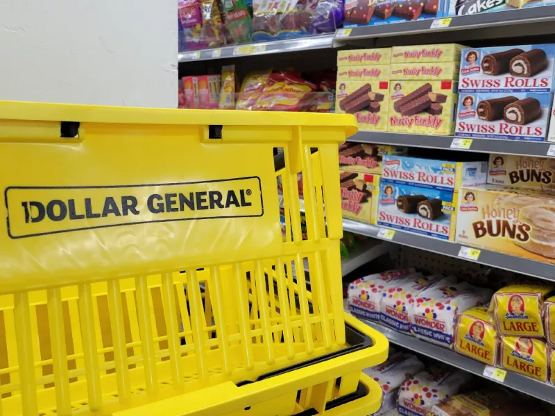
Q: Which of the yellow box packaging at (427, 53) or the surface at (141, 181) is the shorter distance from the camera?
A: surface at (141, 181)
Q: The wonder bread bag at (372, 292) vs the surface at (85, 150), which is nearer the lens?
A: surface at (85, 150)
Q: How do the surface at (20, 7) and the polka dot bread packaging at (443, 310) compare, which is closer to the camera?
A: surface at (20, 7)
